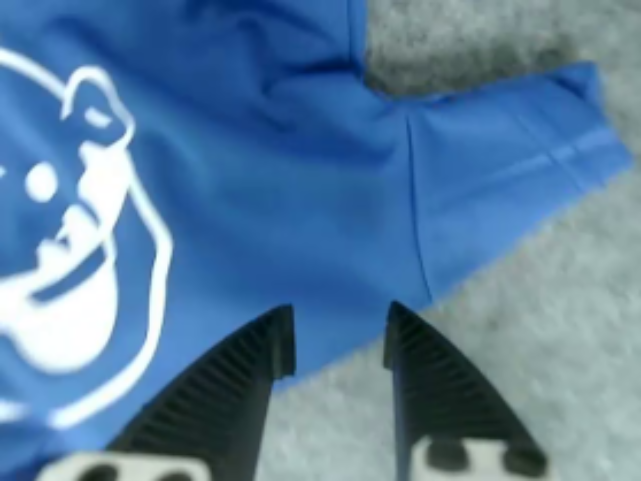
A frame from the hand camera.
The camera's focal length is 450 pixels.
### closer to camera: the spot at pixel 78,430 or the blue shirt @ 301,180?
The blue shirt @ 301,180.

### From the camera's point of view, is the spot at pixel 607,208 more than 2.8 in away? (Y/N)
Y.

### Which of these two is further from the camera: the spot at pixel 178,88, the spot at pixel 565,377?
The spot at pixel 565,377.

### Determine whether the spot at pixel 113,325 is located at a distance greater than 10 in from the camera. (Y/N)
N.

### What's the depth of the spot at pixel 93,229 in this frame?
7 in.

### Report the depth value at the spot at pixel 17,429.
8 in.

